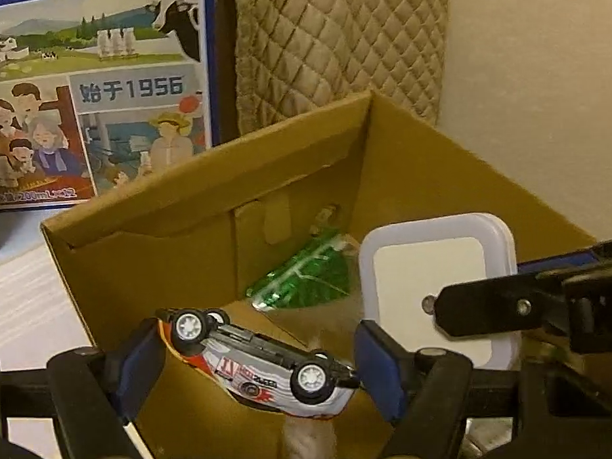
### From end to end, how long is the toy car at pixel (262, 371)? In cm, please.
Looks like 5.8 cm.

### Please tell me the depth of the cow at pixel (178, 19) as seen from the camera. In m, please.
Approximately 0.305 m.

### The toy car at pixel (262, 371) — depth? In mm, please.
132 mm, roughly.

